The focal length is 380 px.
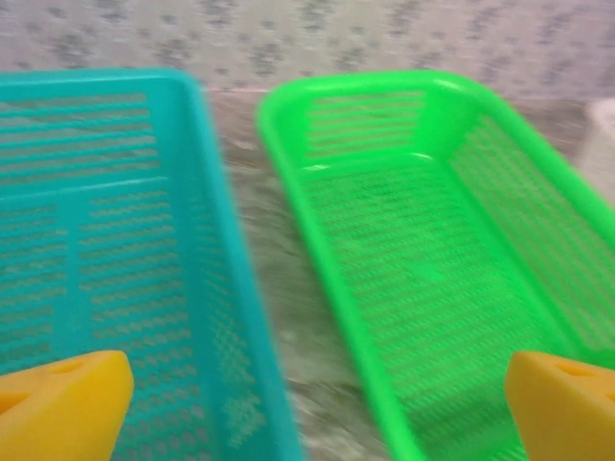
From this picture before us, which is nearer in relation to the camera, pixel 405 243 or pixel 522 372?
pixel 522 372

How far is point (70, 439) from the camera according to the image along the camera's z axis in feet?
0.239

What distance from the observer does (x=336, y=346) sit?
0.314 m

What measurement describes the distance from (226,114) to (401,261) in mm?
280

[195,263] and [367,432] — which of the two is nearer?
[367,432]

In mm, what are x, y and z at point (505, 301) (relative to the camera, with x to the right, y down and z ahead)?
(186, 67, 360)

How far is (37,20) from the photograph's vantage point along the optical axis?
0.411 meters

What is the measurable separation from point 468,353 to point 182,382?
0.773 ft

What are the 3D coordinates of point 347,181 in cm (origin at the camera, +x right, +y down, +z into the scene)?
(3.9, -5.5, 42.3)

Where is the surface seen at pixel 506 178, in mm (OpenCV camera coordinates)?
(200, -54, 384)

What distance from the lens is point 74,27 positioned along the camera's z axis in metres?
0.422

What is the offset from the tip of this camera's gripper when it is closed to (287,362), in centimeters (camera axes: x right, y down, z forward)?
(-2.1, 7.1, 20.9)

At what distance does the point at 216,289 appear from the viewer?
26.1cm

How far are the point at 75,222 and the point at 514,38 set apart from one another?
603 mm

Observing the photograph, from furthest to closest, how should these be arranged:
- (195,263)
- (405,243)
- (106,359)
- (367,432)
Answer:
(405,243), (195,263), (367,432), (106,359)

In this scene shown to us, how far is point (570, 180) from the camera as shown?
33.4 cm

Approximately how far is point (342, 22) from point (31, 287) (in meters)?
0.441

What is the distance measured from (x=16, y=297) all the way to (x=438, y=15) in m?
0.554

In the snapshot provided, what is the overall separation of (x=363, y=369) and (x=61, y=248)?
11.04 inches

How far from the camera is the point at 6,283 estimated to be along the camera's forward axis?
0.301m

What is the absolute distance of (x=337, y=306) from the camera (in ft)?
0.747

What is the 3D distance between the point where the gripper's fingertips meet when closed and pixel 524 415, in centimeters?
4.9

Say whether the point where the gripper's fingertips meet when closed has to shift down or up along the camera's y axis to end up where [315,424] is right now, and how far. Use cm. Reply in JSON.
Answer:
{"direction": "down", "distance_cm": 10.8}

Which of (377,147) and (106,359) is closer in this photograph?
(106,359)

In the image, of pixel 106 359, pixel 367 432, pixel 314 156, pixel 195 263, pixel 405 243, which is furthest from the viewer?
pixel 314 156

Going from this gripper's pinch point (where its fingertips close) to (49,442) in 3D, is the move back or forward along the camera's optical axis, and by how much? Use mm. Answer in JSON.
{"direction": "back", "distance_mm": 25}

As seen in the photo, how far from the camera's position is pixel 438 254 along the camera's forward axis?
38.1 cm
